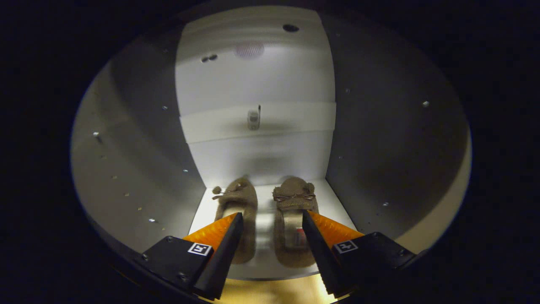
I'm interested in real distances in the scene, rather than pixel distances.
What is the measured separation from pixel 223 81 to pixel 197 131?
0.431ft

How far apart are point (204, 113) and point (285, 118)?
16.7 centimetres

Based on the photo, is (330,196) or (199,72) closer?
(199,72)

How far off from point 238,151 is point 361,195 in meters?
0.267

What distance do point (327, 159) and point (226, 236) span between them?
297 millimetres

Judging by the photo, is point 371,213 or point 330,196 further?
point 330,196

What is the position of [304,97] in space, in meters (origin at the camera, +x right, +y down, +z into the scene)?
(0.061, -0.134, 0.242)

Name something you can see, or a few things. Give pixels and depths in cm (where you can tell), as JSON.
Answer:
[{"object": "small metal fitting", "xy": [254, 118], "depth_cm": 25.9}, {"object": "wooden floor strip", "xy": [270, 291]}, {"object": "shoe cabinet", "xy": [257, 84], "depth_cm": 22.5}]

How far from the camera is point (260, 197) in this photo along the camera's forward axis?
1.008ft

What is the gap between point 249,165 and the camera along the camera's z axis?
1.046 ft

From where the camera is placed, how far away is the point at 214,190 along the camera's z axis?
26.3 centimetres

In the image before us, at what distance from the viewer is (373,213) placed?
0.517ft

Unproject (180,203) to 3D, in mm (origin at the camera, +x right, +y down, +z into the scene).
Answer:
(-186, 105, 217)

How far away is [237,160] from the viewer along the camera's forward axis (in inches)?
12.21

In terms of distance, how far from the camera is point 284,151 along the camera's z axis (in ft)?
0.994

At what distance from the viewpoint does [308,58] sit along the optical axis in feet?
0.647

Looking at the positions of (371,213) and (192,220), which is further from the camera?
(192,220)

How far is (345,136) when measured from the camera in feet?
0.785
